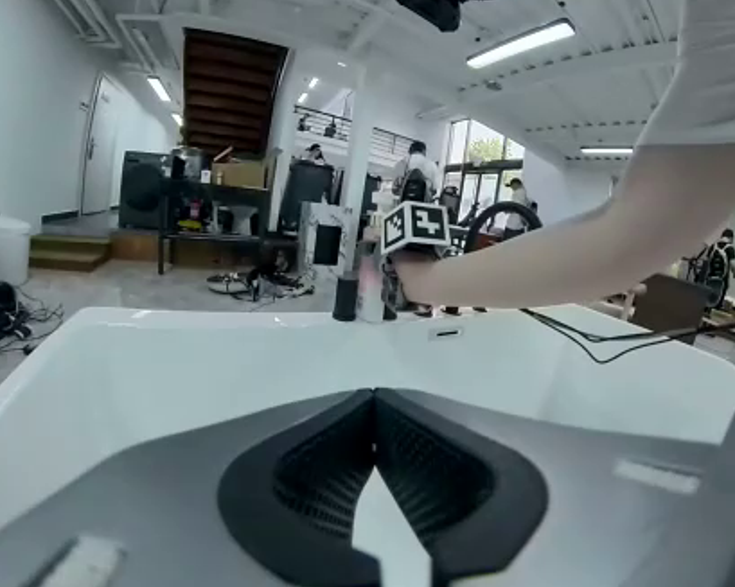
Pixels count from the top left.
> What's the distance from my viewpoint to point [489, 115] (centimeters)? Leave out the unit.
375.2
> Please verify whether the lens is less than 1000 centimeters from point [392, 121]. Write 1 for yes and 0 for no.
1
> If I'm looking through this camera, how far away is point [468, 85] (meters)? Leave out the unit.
3.172
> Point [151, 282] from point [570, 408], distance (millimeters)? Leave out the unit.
2951
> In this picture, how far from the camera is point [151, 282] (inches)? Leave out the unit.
79.7
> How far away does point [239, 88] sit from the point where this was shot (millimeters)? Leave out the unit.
3019
